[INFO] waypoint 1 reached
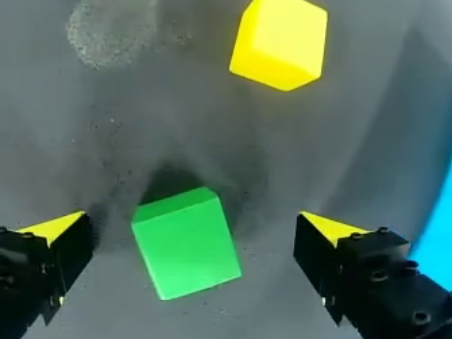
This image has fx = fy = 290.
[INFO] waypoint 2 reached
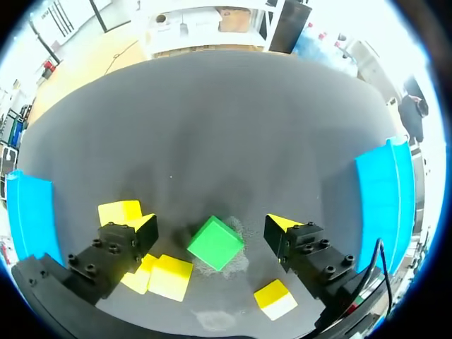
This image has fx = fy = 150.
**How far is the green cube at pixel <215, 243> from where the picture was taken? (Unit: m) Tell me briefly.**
Somewhere near 0.095 m.

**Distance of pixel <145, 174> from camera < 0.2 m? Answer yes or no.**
yes

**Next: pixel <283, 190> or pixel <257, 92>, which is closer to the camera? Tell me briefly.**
Pixel <283, 190>, by the look of it.

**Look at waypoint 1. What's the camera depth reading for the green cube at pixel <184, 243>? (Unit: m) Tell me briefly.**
0.084 m from the camera.

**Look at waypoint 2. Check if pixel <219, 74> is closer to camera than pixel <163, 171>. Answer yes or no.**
no

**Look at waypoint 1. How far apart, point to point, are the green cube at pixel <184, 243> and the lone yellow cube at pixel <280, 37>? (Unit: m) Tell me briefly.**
Looks like 0.076 m.

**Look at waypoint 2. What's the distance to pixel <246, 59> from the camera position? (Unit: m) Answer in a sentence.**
It's roughly 0.166 m from the lens.

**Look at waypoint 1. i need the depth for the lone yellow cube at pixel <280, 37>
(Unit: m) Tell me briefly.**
About 0.092 m from the camera.

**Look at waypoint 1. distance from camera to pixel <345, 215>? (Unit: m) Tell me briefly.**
About 0.136 m.

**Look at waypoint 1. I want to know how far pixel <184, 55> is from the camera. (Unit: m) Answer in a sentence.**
I'd say 0.113 m.

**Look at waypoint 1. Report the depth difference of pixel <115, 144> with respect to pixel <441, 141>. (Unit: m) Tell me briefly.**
Roughly -0.048 m.

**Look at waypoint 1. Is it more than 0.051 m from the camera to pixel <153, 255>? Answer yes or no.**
yes

